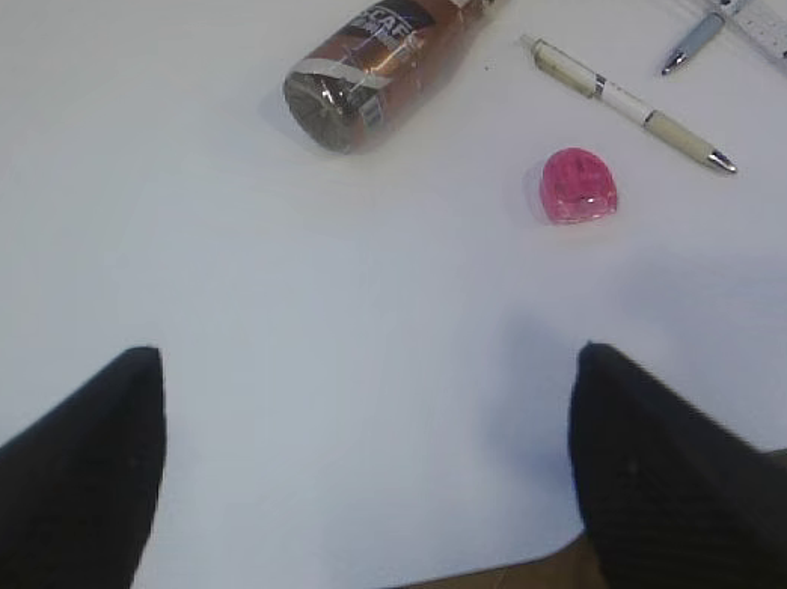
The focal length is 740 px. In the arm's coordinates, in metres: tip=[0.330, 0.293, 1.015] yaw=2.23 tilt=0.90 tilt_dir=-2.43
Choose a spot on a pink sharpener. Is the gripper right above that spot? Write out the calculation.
Pink sharpener: at (578, 183)
Where the gripper would land: (391, 553)
Offset right in the image ≈ 0.104 m
Offset up in the image ≈ 0.181 m
Image right, in the arm's axes = (cos(yaw), sin(yaw)) = (cos(2.23), sin(2.23)) = (-0.612, 0.790)
Image up, in the arm's axes = (-sin(yaw), cos(yaw)) = (-0.790, -0.612)
Move = offset right × image right + offset up × image up = 0.104 × (-0.612, 0.790) + 0.181 × (-0.790, -0.612) = (-0.207, -0.029) m
Target = tip + move = (0.330, 0.293) + (-0.207, -0.029) = (0.123, 0.264) m
Length of the move = √((-0.207)² + (-0.029)²) = 0.209 m
Lined up (within 0.02 m)? 0.209 ≥ 0.02, so no
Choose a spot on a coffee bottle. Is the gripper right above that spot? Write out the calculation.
Coffee bottle: at (382, 50)
Where the gripper would land: (391, 553)
Offset right in the image ≈ -0.001 m
Offset up in the image ≈ 0.249 m
Image right, in the arm's axes = (cos(yaw), sin(yaw)) = (cos(2.23), sin(2.23)) = (-0.612, 0.790)
Image up, in the arm's axes = (-sin(yaw), cos(yaw)) = (-0.790, -0.612)
Move = offset right × image right + offset up × image up = -0.001 × (-0.612, 0.790) + 0.249 × (-0.790, -0.612) = (-0.196, -0.153) m
Target = tip + move = (0.330, 0.293) + (-0.196, -0.153) = (0.134, 0.140) m
Length of the move = √((-0.196)² + (-0.153)²) = 0.249 m
Lined up (within 0.02 m)? 0.249 ≥ 0.02, so no
